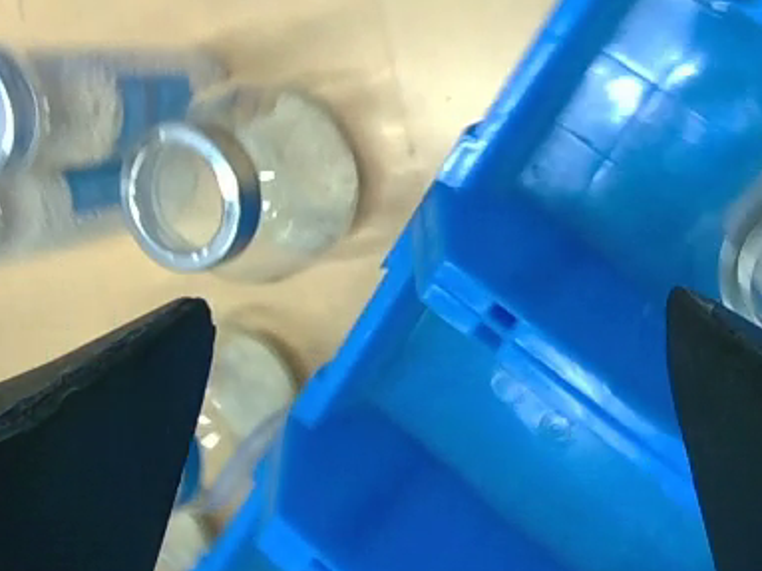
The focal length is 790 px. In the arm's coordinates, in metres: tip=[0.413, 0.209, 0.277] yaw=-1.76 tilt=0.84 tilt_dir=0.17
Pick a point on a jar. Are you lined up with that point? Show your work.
Jar: at (2, 112)
Where the gripper would land if lowered straight down: (642, 198)
Error right in the image ≈ -0.233 m
Error up in the image ≈ 0.044 m
Image right, in the arm's axes = (cos(yaw), sin(yaw)) = (cos(-1.76), sin(-1.76)) = (-0.188, -0.982)
Image up, in the arm's axes = (-sin(yaw), cos(yaw)) = (0.982, -0.188)
Move = error right × image right + error up × image up = -0.233 × (-0.188, -0.982) + 0.044 × (0.982, -0.188) = (0.087, 0.221) m
New position = tip + move = (0.413, 0.209) + (0.087, 0.221) = (0.500, 0.430) m
Length of the move = √(0.087² + 0.221²) = 0.238 m
Lined up (within 0.02 m)? 0.238 ≥ 0.02, so no
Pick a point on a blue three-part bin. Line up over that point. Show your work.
Blue three-part bin: at (470, 510)
Where the gripper would land if lowered straight down: (642, 198)
Error right in the image ≈ -0.085 m
Error up in the image ≈ -0.165 m
Image right, in the arm's axes = (cos(yaw), sin(yaw)) = (cos(-1.76), sin(-1.76)) = (-0.188, -0.982)
Image up, in the arm's axes = (-sin(yaw), cos(yaw)) = (0.982, -0.188)
Move = error right × image right + error up × image up = -0.085 × (-0.188, -0.982) + (-0.165) × (0.982, -0.188) = (-0.146, 0.114) m
New position = tip + move = (0.413, 0.209) + (-0.146, 0.114) = (0.267, 0.323) m
Length of the move = √((-0.146)² + 0.114²) = 0.185 m
Lined up before the move (within 0.02 m)? 0.185 ≥ 0.02, so no
